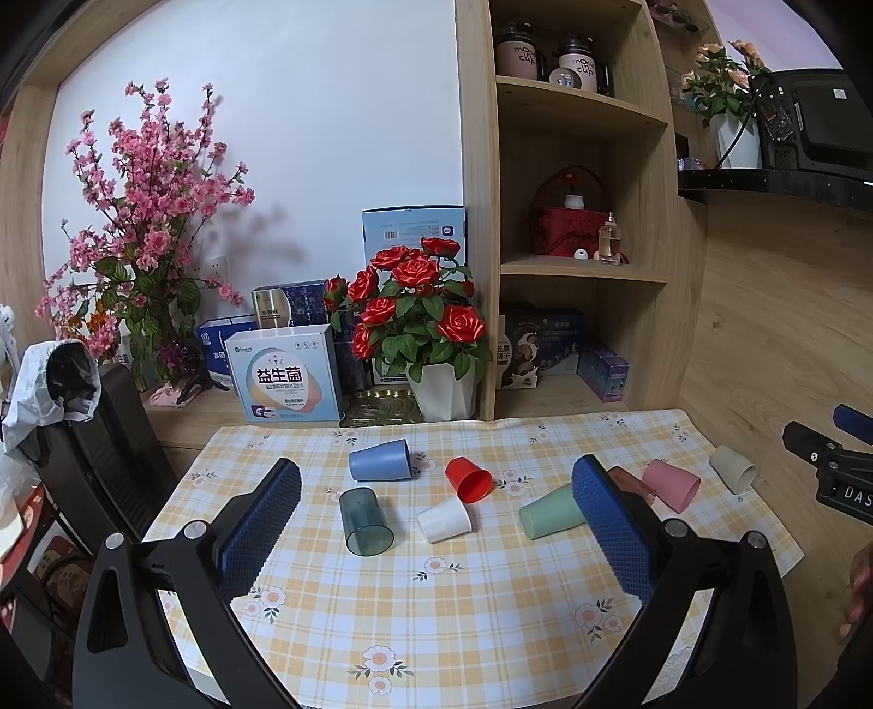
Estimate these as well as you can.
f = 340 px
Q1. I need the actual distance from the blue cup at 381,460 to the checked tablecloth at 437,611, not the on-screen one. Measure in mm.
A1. 283 mm or so.

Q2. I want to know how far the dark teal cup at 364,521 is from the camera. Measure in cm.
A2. Roughly 42.3 cm.

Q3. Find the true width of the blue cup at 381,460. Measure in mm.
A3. 70 mm

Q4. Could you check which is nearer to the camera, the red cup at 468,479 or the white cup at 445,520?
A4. It looks like the white cup is nearer.

